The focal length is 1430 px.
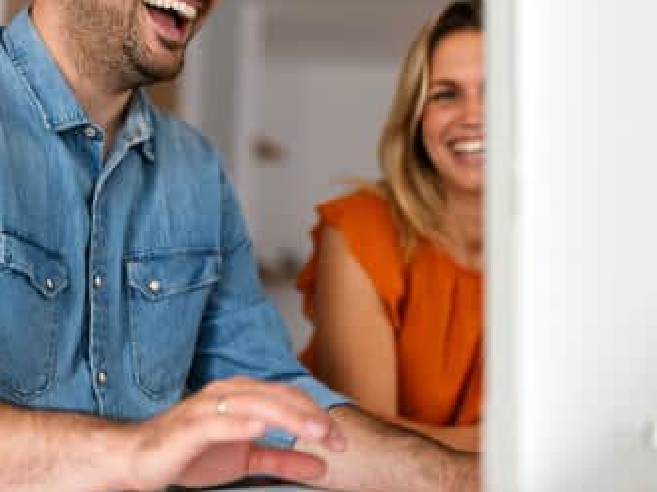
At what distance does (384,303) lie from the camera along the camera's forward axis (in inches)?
99.1

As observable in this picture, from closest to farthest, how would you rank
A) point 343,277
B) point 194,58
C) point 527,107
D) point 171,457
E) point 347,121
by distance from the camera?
point 527,107
point 171,457
point 343,277
point 194,58
point 347,121

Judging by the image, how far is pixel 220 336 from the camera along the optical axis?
185 cm

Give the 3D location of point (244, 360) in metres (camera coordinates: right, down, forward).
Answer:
(-0.11, 0.15, 1.85)

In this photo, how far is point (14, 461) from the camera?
117 cm

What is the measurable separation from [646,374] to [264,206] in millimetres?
9608

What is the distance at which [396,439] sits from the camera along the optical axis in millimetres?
1542

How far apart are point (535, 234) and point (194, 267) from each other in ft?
3.66

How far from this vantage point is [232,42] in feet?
23.1

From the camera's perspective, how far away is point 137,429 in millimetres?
1137

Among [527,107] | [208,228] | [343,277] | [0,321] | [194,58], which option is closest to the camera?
[527,107]

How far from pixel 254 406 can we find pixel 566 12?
45 cm

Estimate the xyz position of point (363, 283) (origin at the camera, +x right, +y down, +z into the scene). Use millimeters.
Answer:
(61, 65, 2507)

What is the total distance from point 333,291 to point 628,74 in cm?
179

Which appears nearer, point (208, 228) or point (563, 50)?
point (563, 50)

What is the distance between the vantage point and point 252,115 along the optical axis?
23.9 feet

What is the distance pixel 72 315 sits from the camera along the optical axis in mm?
1575

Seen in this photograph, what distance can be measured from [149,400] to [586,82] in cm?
104

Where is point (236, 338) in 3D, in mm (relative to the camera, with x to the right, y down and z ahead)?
(-118, 119, 1851)

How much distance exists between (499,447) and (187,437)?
1.37 feet

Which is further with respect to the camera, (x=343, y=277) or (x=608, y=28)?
(x=343, y=277)

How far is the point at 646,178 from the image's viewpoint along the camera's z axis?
0.74 metres

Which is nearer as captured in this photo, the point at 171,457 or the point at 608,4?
the point at 608,4
